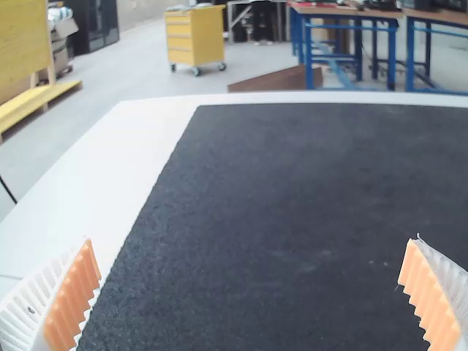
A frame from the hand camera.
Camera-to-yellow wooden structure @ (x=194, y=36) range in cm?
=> Depth: 278.6 centimeters.
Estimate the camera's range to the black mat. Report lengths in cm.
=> It's about 37.9 centimeters away.
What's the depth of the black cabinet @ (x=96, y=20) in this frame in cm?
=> About 460.0 centimeters from the camera.
